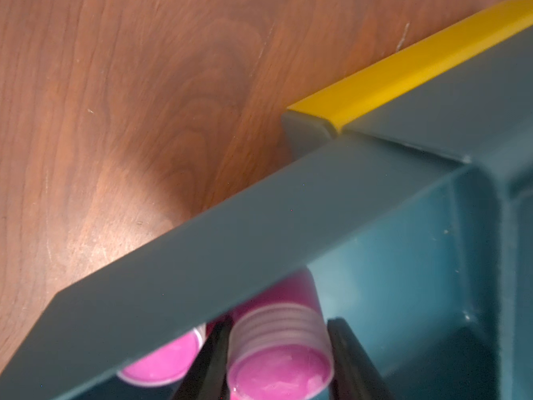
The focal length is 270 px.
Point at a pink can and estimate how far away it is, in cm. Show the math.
Pixel: (281, 349)
Edges: (228, 356), (326, 329)
Apparent size = sqrt((326 - 228)**2 + (356 - 329)**2) = 102 px
Actual size ~ 2.8 cm
Distance from the camera = focal length * actual size / apparent size = 270 * 2.8 / 102 = 7.4 cm
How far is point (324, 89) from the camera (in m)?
0.193
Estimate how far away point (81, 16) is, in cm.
14.3
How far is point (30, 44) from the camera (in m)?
0.140
